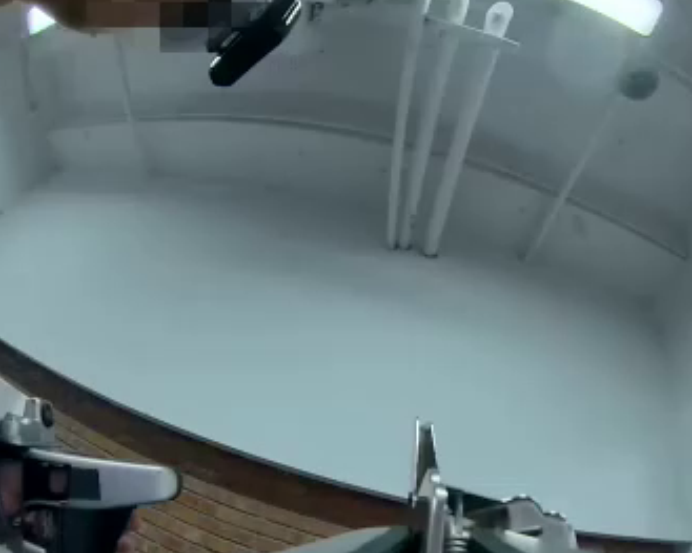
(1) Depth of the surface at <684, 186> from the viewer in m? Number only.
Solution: 1.36
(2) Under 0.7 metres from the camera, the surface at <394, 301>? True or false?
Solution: False.
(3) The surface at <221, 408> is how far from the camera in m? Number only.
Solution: 1.19
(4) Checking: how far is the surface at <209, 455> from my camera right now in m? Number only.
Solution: 1.17
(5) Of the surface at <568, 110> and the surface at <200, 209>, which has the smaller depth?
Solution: surface at <568, 110>
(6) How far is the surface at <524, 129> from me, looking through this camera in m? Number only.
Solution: 1.66
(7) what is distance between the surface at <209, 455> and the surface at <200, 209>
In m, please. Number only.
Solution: 1.65
